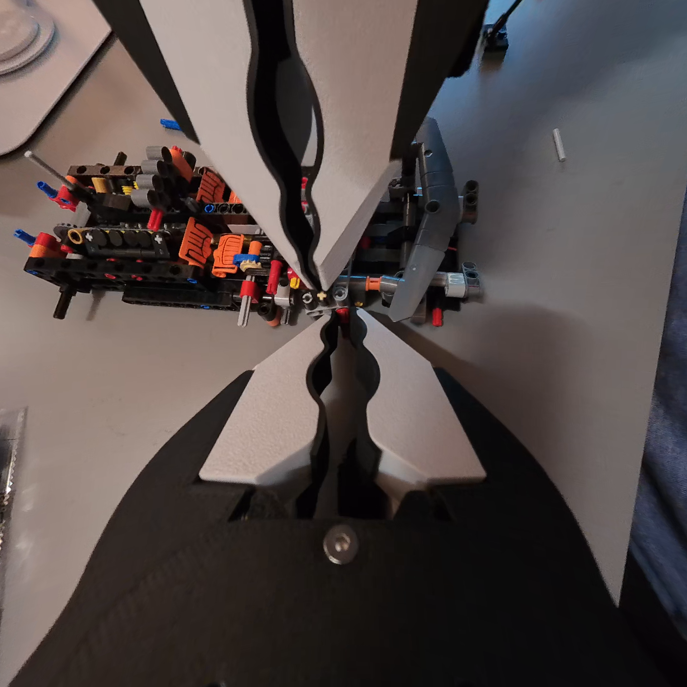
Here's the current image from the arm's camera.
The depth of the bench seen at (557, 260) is 16.4 centimetres.
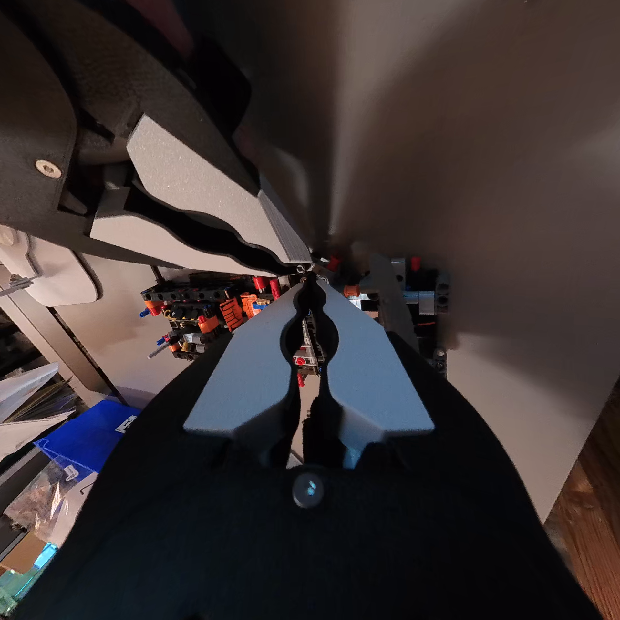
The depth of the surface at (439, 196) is 13.4 centimetres.
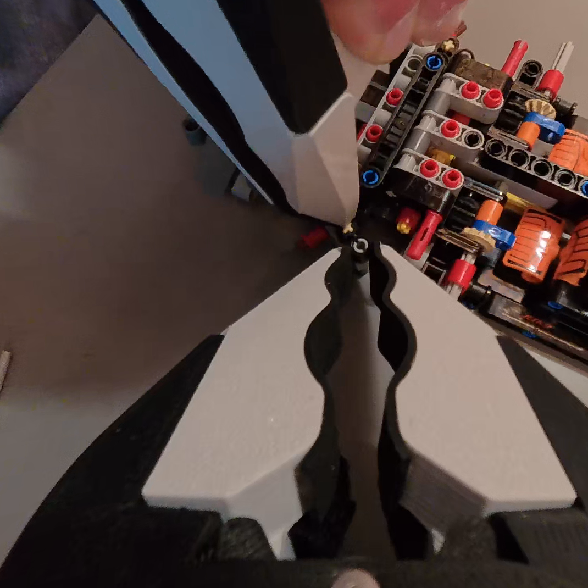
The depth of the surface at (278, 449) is 7.1 centimetres.
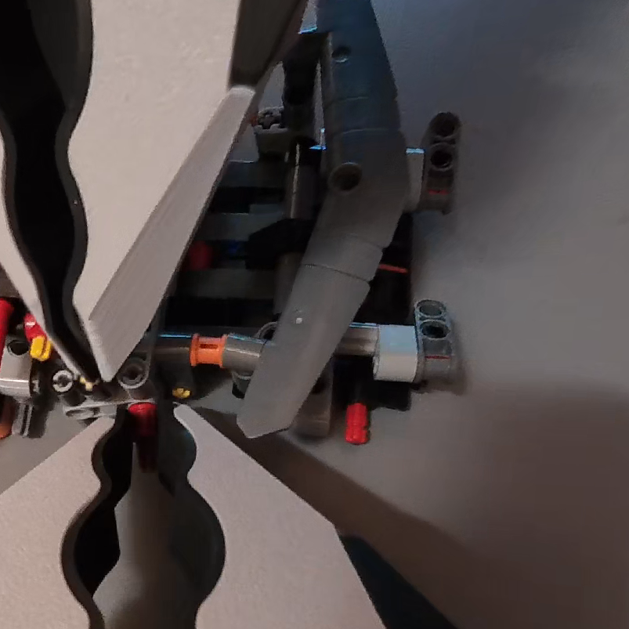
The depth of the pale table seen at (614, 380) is 17.8 centimetres.
